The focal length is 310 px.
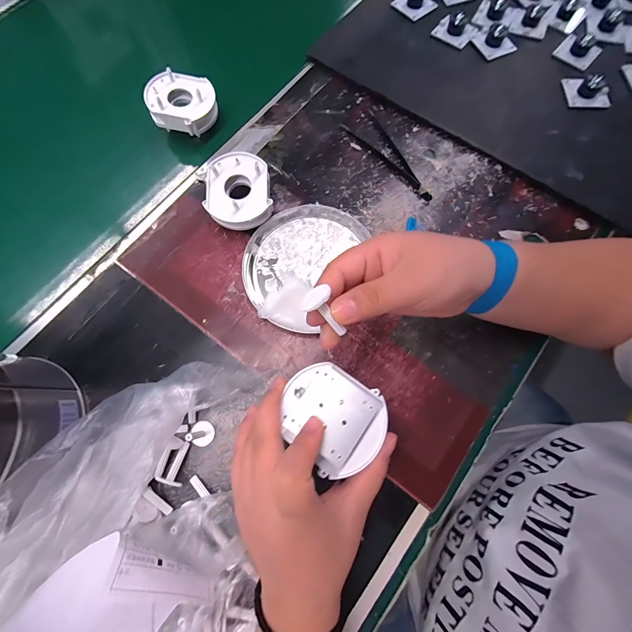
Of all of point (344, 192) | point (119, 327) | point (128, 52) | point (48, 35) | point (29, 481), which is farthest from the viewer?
point (128, 52)

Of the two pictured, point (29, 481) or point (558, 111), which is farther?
point (558, 111)

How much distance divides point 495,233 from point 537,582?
28.2 centimetres

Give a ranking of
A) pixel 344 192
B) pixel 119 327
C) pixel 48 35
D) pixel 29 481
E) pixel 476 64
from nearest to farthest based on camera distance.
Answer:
pixel 29 481
pixel 119 327
pixel 344 192
pixel 476 64
pixel 48 35

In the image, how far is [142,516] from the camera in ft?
0.763

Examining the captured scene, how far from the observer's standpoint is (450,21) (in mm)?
375

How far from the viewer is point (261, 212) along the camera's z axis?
28.7 centimetres

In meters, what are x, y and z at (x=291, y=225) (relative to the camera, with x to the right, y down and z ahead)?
(-0.025, -0.093, 0.314)

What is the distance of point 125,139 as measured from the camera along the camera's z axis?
65.1 cm

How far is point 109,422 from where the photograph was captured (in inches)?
8.73

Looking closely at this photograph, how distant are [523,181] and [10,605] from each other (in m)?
0.509

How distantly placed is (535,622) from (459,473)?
90mm

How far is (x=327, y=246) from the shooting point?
309mm

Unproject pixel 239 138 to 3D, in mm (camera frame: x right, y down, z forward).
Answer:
(-87, -201, 346)

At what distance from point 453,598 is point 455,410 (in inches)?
5.23

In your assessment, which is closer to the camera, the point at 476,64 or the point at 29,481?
the point at 29,481

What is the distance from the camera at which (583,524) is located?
18.6cm

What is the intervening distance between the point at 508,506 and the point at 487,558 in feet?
0.126

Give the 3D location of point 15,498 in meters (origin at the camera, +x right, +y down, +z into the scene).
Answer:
(-0.197, 0.119, 0.200)

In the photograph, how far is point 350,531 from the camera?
0.597 ft

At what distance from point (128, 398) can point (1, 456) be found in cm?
7.5

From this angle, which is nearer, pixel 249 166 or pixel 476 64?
pixel 249 166

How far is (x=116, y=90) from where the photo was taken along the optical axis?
59.8 centimetres
